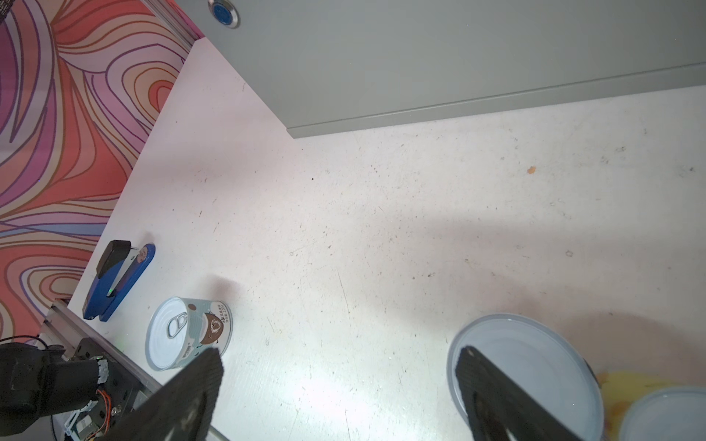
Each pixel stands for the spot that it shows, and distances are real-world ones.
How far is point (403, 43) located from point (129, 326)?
0.555m

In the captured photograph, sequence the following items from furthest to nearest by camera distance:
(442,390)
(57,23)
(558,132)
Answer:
(57,23), (558,132), (442,390)

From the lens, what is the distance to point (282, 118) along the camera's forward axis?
13.90 inches

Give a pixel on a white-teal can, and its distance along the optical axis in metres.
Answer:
[186,332], 0.273 metres

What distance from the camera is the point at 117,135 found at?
0.632m

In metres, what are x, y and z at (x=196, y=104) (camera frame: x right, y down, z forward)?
(-0.333, -0.252, 0.580)

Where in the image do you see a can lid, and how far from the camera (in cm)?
[535,366], 14.6 cm

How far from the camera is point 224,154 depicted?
460mm

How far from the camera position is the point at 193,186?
471 millimetres

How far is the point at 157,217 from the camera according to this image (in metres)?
0.490

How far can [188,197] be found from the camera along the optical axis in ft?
1.527

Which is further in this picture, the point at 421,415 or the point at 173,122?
the point at 173,122

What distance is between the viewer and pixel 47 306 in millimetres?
551

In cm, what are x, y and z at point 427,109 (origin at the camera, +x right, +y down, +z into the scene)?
(10.2, -11.9, 28.5)

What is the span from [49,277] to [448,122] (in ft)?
2.779

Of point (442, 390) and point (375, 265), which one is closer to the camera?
point (442, 390)

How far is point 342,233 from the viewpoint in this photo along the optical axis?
29.9cm

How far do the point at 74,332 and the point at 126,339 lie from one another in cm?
17.5

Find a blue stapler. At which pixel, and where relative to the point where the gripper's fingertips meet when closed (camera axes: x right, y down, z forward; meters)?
(118, 282), offset (-0.388, 0.055, 0.344)

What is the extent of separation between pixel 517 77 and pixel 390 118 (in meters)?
0.129
